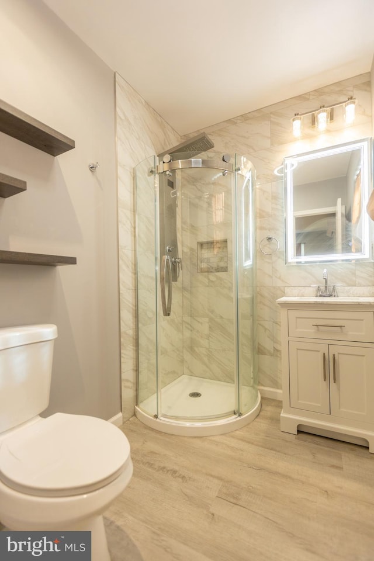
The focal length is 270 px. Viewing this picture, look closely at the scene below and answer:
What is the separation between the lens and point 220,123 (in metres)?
2.64

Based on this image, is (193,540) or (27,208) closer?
(193,540)

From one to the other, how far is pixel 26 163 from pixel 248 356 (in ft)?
6.31

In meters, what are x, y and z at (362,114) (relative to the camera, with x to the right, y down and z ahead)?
(1.34, -1.26, 2.06)

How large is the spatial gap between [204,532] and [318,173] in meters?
2.42

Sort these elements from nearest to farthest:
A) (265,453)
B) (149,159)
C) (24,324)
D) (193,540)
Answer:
(193,540)
(24,324)
(265,453)
(149,159)

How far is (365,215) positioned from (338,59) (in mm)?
1122

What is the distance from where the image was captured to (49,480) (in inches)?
31.1

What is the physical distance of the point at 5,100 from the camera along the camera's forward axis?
1293 millimetres

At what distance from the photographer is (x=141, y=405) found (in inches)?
81.5

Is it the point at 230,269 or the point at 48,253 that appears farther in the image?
the point at 230,269

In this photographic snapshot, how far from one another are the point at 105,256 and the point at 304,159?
1799 millimetres

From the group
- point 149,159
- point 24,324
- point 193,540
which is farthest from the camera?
point 149,159

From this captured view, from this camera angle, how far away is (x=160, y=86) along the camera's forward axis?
7.06ft

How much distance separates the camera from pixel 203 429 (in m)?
1.82

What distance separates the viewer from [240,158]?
2.05m

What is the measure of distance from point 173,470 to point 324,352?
1.15m

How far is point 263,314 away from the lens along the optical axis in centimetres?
243

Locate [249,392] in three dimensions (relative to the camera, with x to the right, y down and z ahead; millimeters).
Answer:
(490, 874, 2113)

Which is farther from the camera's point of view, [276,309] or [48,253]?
[276,309]

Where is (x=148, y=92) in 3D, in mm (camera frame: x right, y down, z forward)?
(-318, -1541, 2213)

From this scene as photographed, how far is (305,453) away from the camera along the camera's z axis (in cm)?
161

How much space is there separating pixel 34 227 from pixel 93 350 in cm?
82
